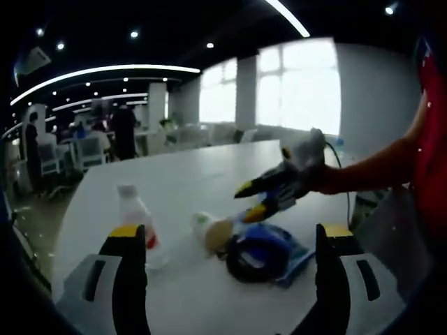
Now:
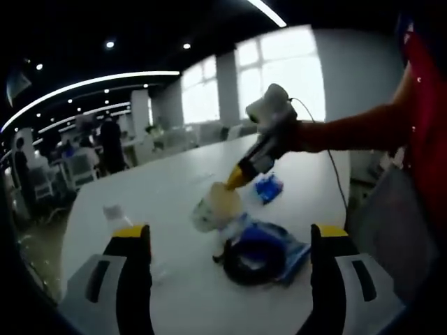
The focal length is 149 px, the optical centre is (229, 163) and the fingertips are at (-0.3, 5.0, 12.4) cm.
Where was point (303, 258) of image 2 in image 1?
[305, 262]
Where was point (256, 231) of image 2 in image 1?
[261, 231]
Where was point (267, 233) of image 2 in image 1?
[272, 235]
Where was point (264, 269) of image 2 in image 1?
[266, 269]
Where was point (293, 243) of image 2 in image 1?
[297, 247]
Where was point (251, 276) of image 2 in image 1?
[252, 274]
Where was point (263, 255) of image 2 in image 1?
[267, 255]
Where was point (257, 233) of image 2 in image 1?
[262, 233]
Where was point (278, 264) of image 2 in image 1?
[280, 266]
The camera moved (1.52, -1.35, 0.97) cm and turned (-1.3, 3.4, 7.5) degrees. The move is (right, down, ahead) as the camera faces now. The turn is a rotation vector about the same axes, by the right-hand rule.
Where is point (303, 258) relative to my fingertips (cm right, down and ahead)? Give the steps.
Match in image 1: (305, 262)
Lens distortion: significant, but it mostly cancels in the depth
Without the rotation = (305, 262) rotated by (1.3, -3.4, -7.5) degrees = (305, 245)
Parallax in y = 245 - 258 = -13 px
Pixels from centre = 245 - 163 = 82 px
Depth = (focal length × move down - pixels from centre × move ahead) / parallax = (149 × (-1.35) - 82 × 0.97) / (-13) = (-201.15 - 79.54) / (-13) = -280.69 / (-13) = 21.6 cm
Right of the camera ≈ 14.2 cm
Down from the camera ≈ 18.1 cm
From the fingertips = (right, down, depth) - fingertips = (14.2, 18.1, 21.6) - (-0.3, 5.0, 12.4) = (14.5, 13.1, 9.2) cm
Would closing now pinch that exact spot? no
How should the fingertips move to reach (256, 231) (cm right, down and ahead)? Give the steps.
Match in image 1: (261, 231)
Lens distortion: small
Without the rotation = (261, 231) rotated by (1.3, -3.4, -7.5) degrees = (260, 222)
Parallax in y = 222 - 231 = -9 px, too small to triangulate
Depth by eye ≈ 31.5 cm
Right of the camera ≈ 6.3 cm
Down from the camera ≈ 15.7 cm
From the fingertips = (right, down, depth) - fingertips = (6.3, 15.7, 31.5) - (-0.3, 5.0, 12.4) = (6.6, 10.7, 19.1) cm
Would closing now pinch that exact spot? no
